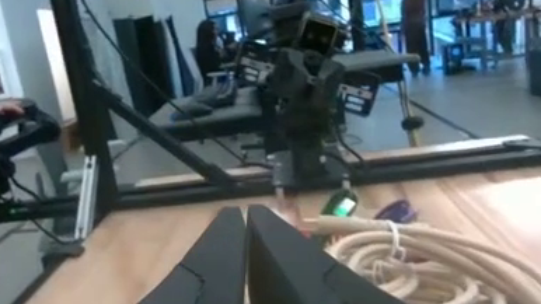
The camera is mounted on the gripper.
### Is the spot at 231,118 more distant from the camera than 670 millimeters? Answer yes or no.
yes

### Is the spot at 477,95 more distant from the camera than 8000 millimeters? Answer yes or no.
no

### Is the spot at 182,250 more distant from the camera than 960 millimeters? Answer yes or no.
no

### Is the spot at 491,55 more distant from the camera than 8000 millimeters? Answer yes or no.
no

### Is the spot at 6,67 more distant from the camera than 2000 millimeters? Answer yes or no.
yes

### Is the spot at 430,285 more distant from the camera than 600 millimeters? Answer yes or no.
no

